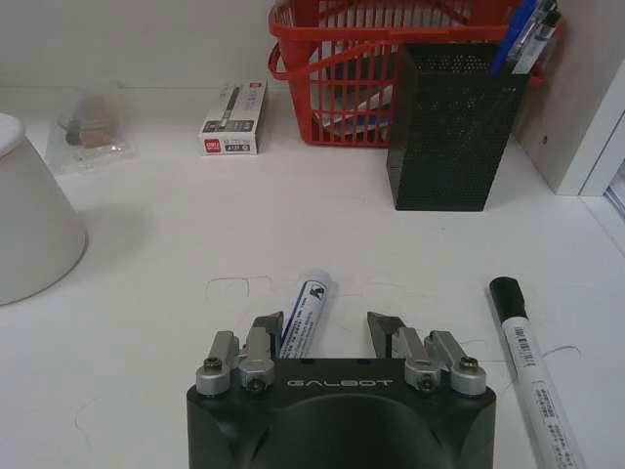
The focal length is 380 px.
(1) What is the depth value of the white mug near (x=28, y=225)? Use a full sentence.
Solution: In camera coordinates, the white mug near (x=28, y=225) has a depth of 23.3 centimetres.
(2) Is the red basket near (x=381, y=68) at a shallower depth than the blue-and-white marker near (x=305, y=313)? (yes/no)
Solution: no
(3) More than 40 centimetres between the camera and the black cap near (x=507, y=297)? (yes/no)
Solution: no
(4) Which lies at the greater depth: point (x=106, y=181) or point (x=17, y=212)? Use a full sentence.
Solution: Comparing point (x=17, y=212) and point (x=106, y=181), the more distant object is point (x=106, y=181).
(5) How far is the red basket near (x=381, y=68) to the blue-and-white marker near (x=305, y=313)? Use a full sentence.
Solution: Measured point to point, the red basket near (x=381, y=68) and the blue-and-white marker near (x=305, y=313) are 22.9 centimetres apart.
